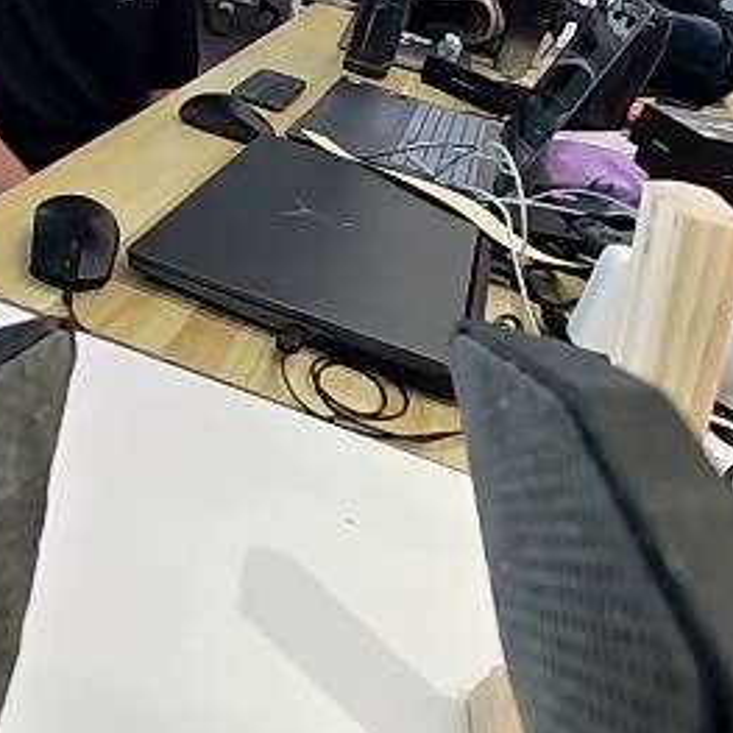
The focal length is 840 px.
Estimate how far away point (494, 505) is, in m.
0.09
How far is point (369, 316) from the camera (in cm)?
58.9
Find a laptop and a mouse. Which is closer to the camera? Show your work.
Laptop: pixel (341, 229), depth: about 70.6 cm
Mouse: pixel (76, 241), depth: about 56.3 cm
Depths: 56.3 < 70.6
Closer to the camera: mouse
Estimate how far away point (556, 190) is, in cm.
95.2
